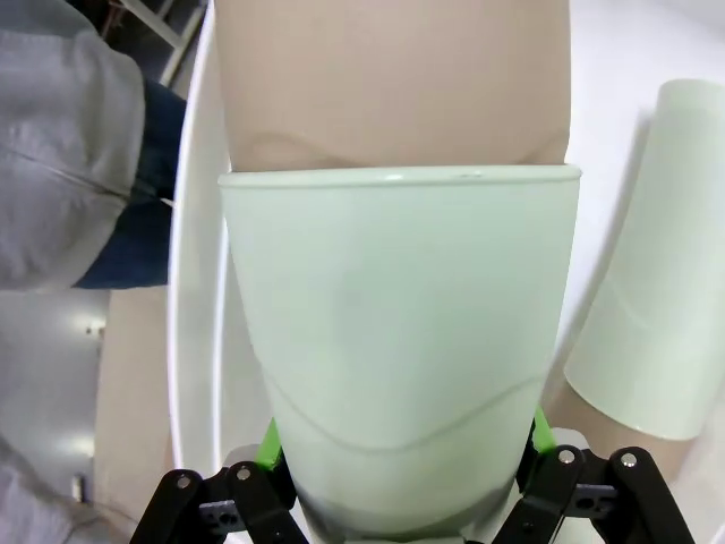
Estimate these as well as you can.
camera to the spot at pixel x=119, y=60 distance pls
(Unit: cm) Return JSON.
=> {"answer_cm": 42.5}
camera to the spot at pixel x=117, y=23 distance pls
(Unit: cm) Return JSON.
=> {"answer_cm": 166.7}
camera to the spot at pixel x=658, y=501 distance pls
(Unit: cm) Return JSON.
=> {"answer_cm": 6.6}
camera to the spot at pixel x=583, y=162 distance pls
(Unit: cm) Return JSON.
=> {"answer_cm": 31.2}
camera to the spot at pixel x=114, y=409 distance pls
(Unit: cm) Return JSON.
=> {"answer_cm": 151.6}
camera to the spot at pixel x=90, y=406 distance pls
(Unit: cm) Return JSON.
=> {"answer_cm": 156.3}
